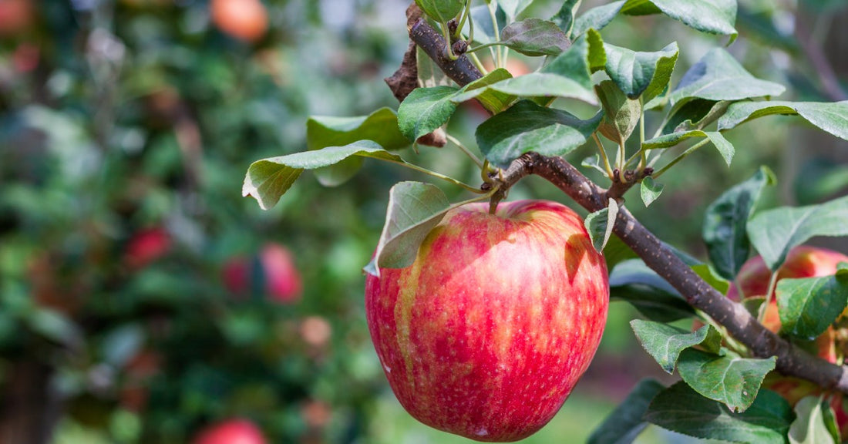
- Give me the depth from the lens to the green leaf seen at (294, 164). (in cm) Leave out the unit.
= 37.9
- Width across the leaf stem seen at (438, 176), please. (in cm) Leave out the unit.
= 0.2
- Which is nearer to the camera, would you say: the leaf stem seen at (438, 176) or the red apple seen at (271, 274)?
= leaf stem
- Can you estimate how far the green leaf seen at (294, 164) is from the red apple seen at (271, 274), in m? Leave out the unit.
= 0.619
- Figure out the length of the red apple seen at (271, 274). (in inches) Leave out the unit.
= 2.7
